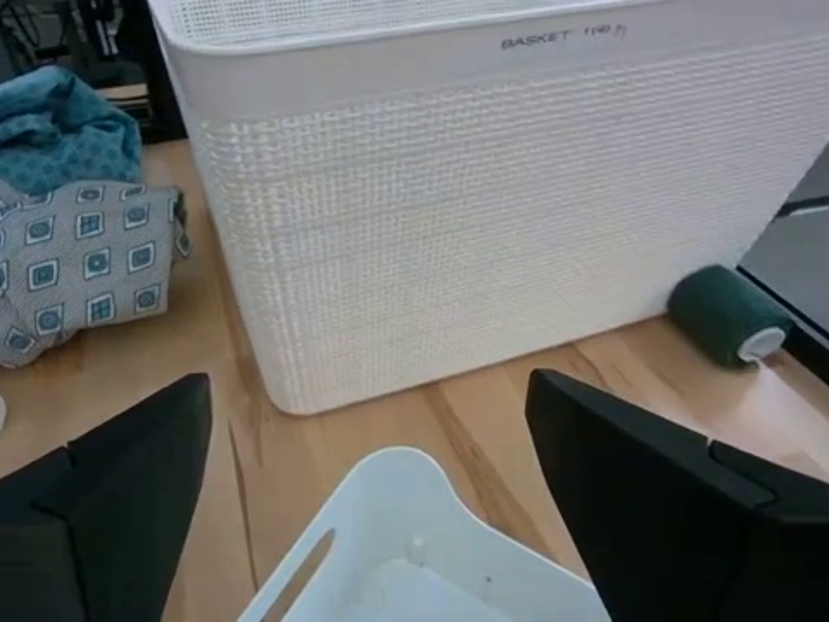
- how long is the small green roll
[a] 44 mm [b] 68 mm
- [b] 68 mm
